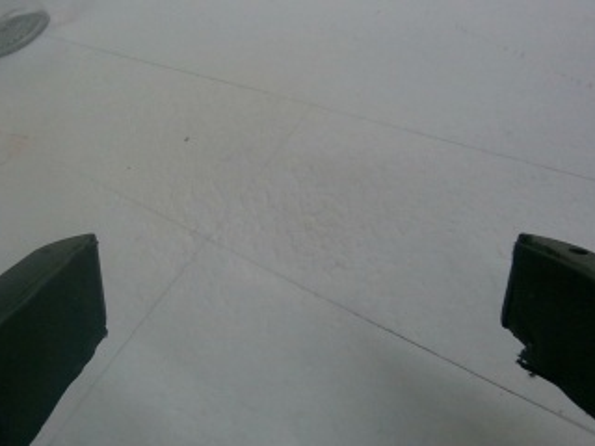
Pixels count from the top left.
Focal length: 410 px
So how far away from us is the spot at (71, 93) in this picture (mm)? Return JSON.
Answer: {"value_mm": 255}
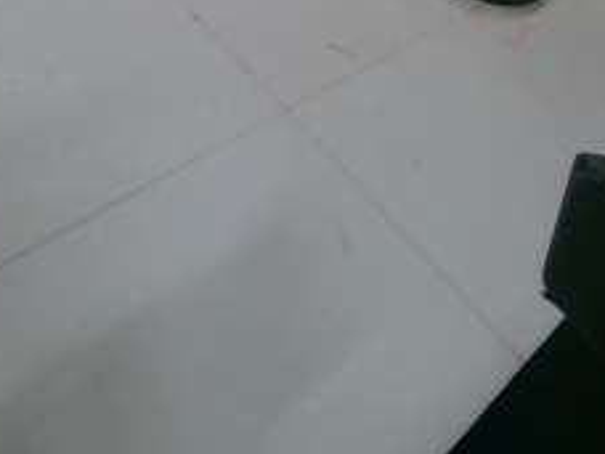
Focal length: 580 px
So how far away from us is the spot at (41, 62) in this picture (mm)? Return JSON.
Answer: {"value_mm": 173}
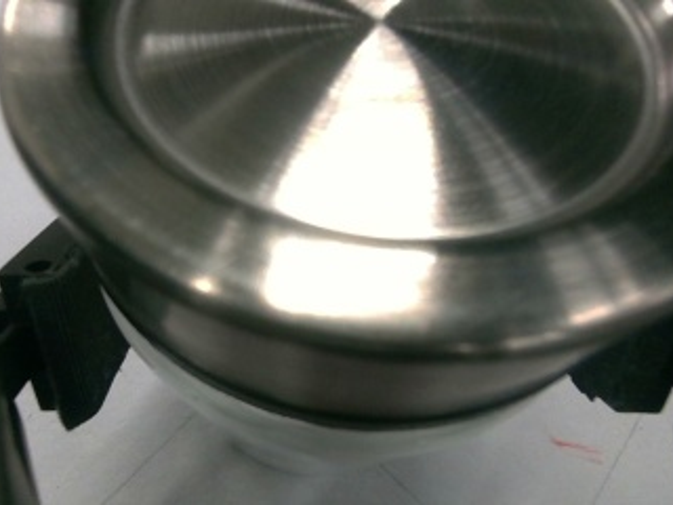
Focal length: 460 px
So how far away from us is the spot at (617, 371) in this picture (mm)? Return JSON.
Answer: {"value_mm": 82}
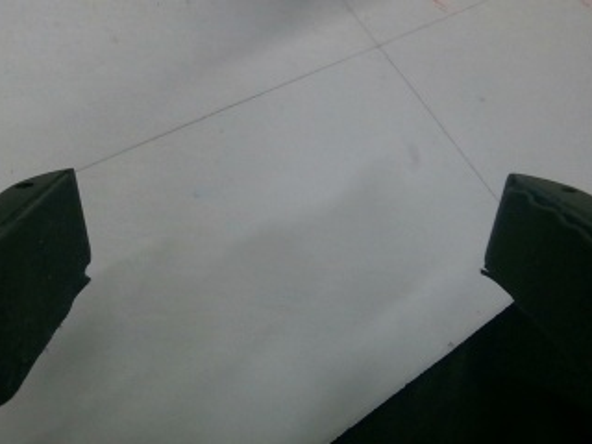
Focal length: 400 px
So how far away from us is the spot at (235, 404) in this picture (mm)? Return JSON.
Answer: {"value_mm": 109}
